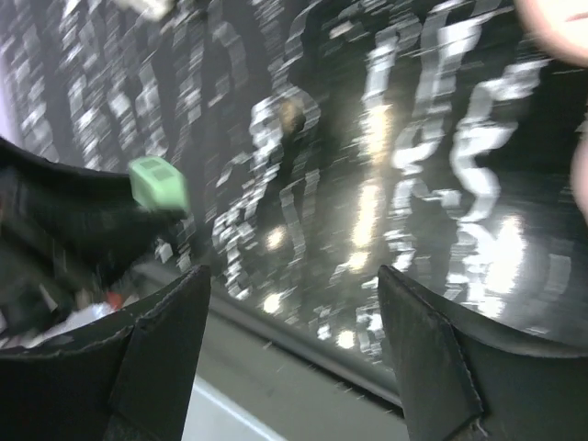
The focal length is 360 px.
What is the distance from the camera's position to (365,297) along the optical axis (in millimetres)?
301

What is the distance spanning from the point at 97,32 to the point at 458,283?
1.512 ft

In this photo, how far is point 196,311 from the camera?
124 millimetres

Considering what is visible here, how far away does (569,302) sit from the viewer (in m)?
0.218

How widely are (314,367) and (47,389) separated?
1.089ft

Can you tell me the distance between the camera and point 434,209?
24.9 centimetres

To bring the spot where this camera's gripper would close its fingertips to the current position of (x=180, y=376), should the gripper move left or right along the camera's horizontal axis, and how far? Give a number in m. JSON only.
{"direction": "left", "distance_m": 0.034}

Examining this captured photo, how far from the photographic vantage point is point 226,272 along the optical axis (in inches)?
15.52

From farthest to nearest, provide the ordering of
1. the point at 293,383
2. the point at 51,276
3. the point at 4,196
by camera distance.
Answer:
the point at 293,383 > the point at 51,276 > the point at 4,196

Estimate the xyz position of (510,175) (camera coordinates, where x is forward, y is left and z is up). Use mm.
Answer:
(217, -130, 30)

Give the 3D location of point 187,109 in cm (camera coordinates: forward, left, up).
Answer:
(36.0, 11.0, 11.5)

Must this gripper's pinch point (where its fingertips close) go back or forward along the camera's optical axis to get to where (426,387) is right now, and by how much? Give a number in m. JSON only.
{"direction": "back", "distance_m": 0.059}

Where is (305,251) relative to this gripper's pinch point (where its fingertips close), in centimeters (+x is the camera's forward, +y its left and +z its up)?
(17.4, -0.9, -0.5)

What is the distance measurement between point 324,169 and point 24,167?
0.203 metres

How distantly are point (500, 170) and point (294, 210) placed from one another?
0.533ft

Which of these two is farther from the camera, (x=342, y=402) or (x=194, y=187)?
(x=194, y=187)

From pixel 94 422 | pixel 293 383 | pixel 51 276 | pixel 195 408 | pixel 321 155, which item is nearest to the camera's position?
pixel 94 422

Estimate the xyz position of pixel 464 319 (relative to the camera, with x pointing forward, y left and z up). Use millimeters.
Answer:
(86, -40, -23)

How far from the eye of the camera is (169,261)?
0.452 m

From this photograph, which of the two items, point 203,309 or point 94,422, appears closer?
point 94,422

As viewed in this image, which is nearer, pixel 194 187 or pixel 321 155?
pixel 321 155

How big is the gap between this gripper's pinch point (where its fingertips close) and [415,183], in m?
0.141

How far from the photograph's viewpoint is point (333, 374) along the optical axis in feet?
1.134

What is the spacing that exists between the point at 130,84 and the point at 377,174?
30.5cm

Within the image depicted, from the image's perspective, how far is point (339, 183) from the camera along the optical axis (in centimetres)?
28.6

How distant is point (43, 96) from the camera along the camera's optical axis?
52.2 centimetres

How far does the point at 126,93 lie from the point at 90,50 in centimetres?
8.1
